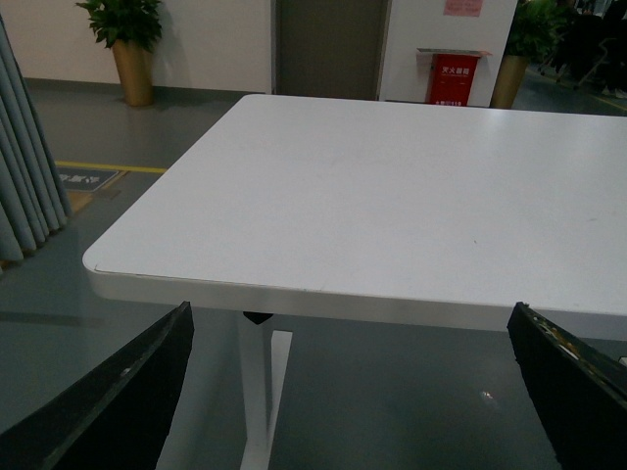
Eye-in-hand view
Who's closer to the camera, the spot at pixel (173,198) or the table leg located at (257,392)?
Answer: spot at pixel (173,198)
quick check: the spot at pixel (312,209) or the spot at pixel (370,169) closer to cam?
Answer: spot at pixel (312,209)
So is the spot at pixel (319,185) further from the camera than 70 cm, would you say? Answer yes or no.
Answer: no
How far is the spot at pixel (136,455) from me, looking through this camera (cm)? Digits only.
Answer: 7.6
Tell me the distance between the camera and the spot at pixel (16,255). Measure in cm. Digits only.
Answer: 164.3
Find the depth of the spot at pixel (534,193). Measure in cm. Digits only.
Answer: 45.2
